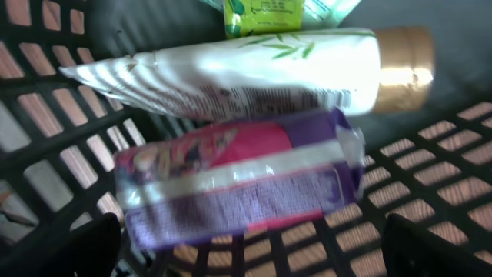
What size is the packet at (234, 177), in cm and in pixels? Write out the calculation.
Actual size ≈ 12.2 cm
Endpoints: (118, 199), (364, 154)
Apparent size = √((364 - 118)² + (199 - 154)²) = 250 px
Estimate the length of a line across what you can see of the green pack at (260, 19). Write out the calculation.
Actual size ≈ 4.8 cm
Endpoints: (225, 19), (301, 19)
Apparent size = 301 - 225 = 76 px
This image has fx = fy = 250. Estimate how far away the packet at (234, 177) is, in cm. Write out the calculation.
Depth = focal length · actual size / apparent size = 250 · 12.2 / 250 = 12.2 cm
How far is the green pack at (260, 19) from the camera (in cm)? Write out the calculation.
Depth = focal length · actual size / apparent size = 250 · 4.8 / 76 = 15.8 cm
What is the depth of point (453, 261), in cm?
6.2
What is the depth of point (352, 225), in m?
0.17
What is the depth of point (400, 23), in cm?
21.6
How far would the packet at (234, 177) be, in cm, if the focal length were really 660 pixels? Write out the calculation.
Depth = focal length · actual size / apparent size = 660 · 12.2 / 250 = 32.2 cm
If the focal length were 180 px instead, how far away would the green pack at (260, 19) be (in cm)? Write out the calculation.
Depth = focal length · actual size / apparent size = 180 · 4.8 / 76 = 11.4 cm
